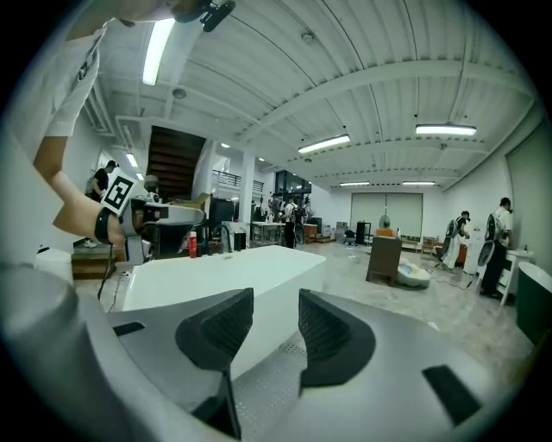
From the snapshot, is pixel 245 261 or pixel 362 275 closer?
pixel 245 261

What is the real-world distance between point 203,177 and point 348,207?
581.9cm

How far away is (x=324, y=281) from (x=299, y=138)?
10.875ft

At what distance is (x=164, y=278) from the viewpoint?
1.918 ft

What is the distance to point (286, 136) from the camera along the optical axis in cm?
292.5

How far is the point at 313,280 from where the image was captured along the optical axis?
1.052 metres

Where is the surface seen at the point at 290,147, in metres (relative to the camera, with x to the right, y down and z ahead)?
(0.428, -2.215, 3.402)

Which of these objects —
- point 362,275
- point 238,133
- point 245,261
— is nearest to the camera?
point 245,261

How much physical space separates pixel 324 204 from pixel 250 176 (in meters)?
3.845

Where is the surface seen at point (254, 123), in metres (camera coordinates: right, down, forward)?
(-0.475, -2.244, 2.466)

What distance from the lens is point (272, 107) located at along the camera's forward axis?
1.972 meters

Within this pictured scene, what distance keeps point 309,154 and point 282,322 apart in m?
4.292

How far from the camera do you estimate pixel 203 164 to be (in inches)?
119.50

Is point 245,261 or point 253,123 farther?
point 253,123

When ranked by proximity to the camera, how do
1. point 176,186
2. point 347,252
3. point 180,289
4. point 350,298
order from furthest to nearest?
point 347,252, point 176,186, point 350,298, point 180,289

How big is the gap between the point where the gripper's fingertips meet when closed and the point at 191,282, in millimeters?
728

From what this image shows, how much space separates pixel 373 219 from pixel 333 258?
3547 millimetres

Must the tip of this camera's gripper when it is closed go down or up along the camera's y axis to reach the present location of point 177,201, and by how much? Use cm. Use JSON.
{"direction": "up", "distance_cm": 55.8}

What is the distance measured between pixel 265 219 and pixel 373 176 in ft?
14.930

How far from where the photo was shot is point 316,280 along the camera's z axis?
1106mm

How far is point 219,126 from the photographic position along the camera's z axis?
2479 mm

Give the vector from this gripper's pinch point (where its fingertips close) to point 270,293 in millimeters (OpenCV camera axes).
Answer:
(-20, 322, 557)

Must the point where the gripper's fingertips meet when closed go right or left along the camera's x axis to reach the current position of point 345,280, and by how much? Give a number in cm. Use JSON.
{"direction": "right", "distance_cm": 128.4}

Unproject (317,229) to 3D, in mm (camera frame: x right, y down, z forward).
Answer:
(1948, 222, 5794)

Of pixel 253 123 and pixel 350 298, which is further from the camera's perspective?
pixel 253 123

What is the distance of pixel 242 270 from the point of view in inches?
34.59

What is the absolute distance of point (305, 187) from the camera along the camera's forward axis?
206.61 inches
